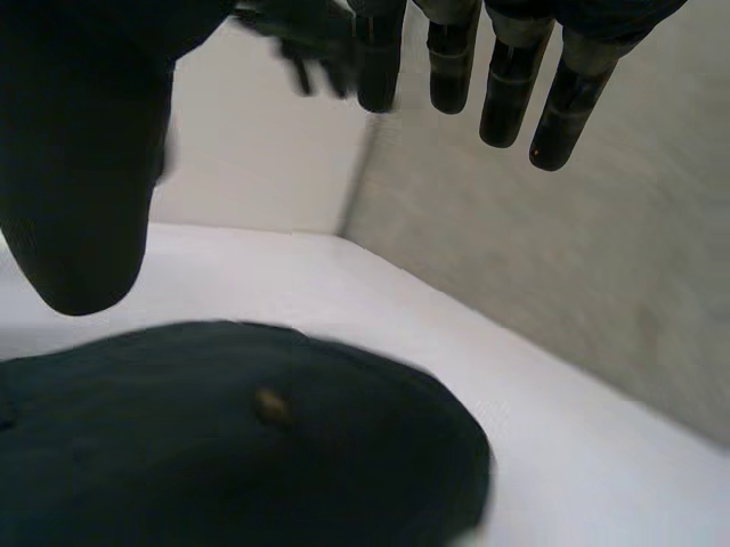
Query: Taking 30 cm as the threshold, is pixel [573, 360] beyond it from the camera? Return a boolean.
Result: true
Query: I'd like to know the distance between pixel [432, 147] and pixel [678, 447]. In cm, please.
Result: 58.2
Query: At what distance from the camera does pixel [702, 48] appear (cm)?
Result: 55.0
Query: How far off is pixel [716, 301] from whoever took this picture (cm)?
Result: 54.0
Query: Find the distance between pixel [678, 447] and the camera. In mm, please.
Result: 515
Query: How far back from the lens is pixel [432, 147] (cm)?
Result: 82.8
